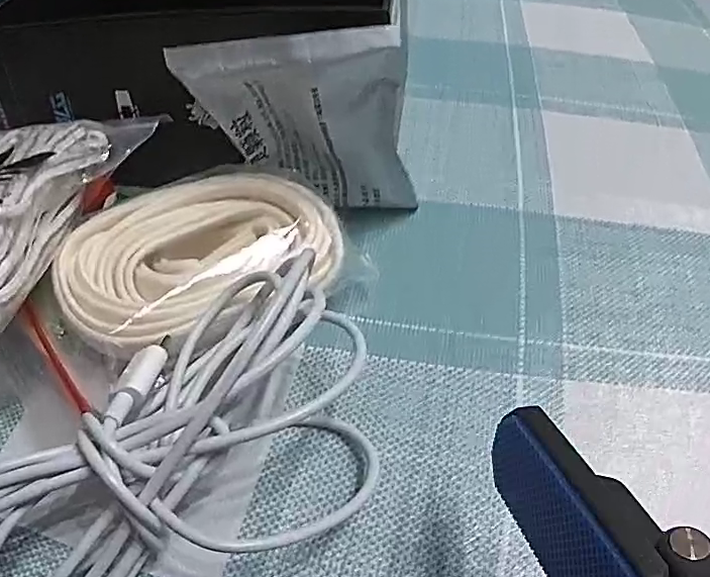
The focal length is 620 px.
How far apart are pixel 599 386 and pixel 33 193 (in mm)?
168

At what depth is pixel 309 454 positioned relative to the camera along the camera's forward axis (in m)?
0.156

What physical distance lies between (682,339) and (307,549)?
13.0cm

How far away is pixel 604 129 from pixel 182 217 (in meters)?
0.195

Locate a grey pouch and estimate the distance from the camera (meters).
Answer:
(311, 126), 0.179 meters

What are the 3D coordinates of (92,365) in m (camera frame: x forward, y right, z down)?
(0.162, -0.073, 0.023)

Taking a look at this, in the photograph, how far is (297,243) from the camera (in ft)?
0.578

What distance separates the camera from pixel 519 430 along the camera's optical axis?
10.9 cm

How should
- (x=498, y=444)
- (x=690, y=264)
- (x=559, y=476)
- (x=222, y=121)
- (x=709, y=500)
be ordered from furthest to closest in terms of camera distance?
(x=690, y=264)
(x=222, y=121)
(x=709, y=500)
(x=498, y=444)
(x=559, y=476)

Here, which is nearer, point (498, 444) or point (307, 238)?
point (498, 444)

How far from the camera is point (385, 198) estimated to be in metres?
0.212

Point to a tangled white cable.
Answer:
(170, 490)

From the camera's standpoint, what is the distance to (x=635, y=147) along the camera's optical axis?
0.253 meters

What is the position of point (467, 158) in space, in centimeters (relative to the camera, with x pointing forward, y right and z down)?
(24.6, 4.7, -5.2)

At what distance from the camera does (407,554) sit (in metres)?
0.137

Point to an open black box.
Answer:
[200, 5]

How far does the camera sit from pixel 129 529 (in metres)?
0.128

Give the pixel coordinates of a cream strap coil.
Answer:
[200, 253]

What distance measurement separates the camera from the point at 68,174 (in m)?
0.165

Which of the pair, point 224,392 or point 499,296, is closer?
point 224,392

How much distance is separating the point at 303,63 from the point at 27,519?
143 millimetres
